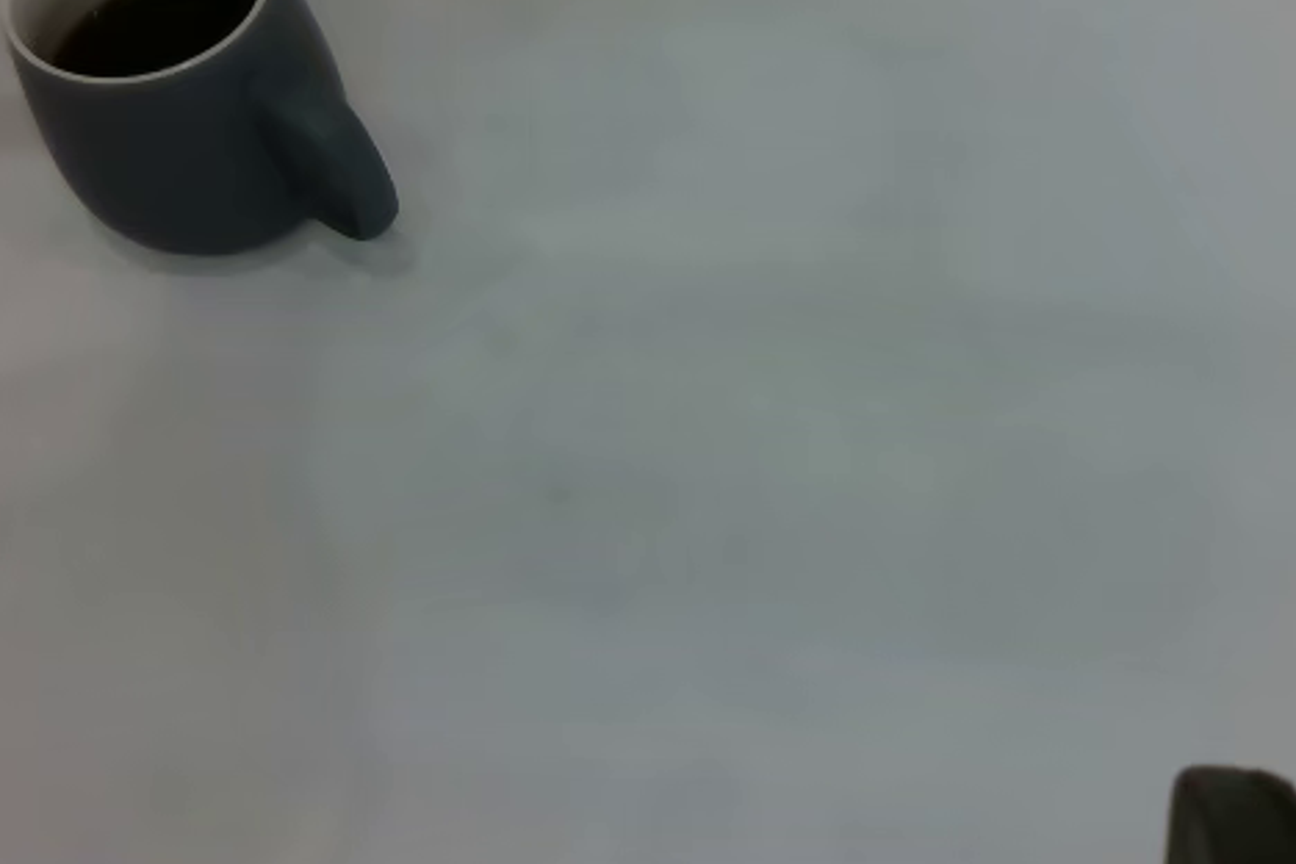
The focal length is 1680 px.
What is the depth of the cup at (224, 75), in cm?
52.6
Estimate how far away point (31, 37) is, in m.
0.529
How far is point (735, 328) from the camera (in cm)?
55.6
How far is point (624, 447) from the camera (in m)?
0.535
